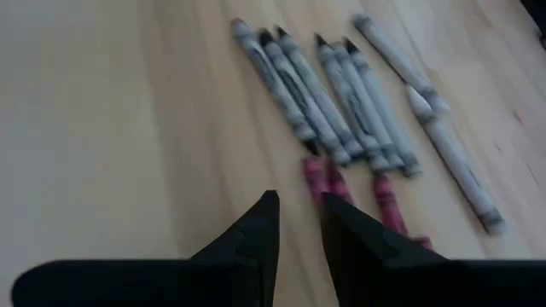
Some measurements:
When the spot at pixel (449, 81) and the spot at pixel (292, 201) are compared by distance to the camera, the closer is the spot at pixel (292, 201).
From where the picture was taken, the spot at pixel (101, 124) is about 13 cm away.
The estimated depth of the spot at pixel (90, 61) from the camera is 15 cm.
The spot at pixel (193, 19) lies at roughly 16 cm from the camera.
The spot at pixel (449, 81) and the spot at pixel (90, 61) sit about 21 cm from each other.
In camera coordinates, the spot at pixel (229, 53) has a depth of 16 cm.
